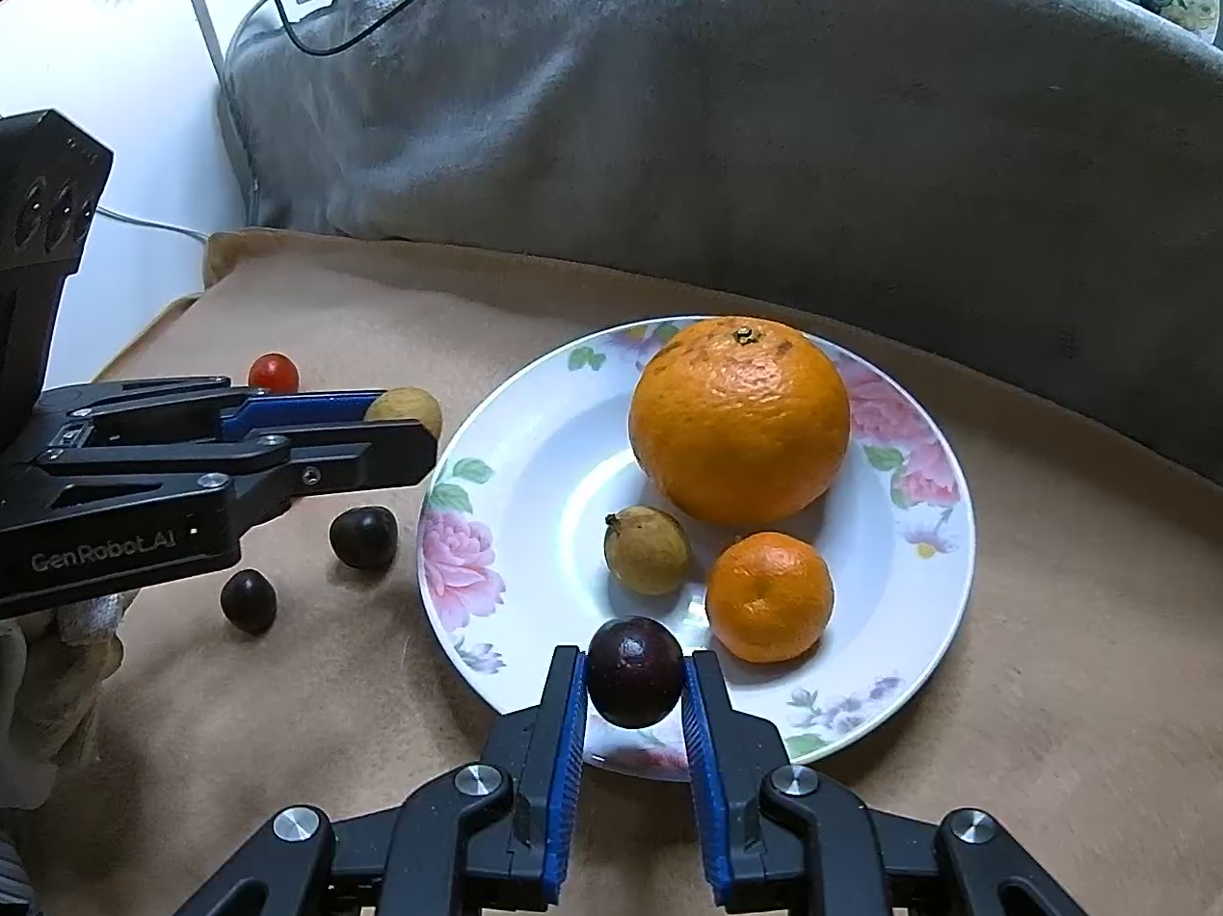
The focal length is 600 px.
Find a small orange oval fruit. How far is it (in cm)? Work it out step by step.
Location: (769, 601)
Opposite edges: (769, 533), (769, 662)
Size in the image = 662 - 533 = 129 px
Actual size ≈ 3.6 cm
Distance = focal length × actual size / size in the image = 600 × 3.6 / 129 = 16.7 cm
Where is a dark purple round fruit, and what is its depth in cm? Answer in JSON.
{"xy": [245, 597], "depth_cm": 19.7}
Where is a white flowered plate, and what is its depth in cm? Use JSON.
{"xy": [528, 484], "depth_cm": 21.3}
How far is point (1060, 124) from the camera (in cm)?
12.3
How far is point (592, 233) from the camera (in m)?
0.259
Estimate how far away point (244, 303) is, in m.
0.374
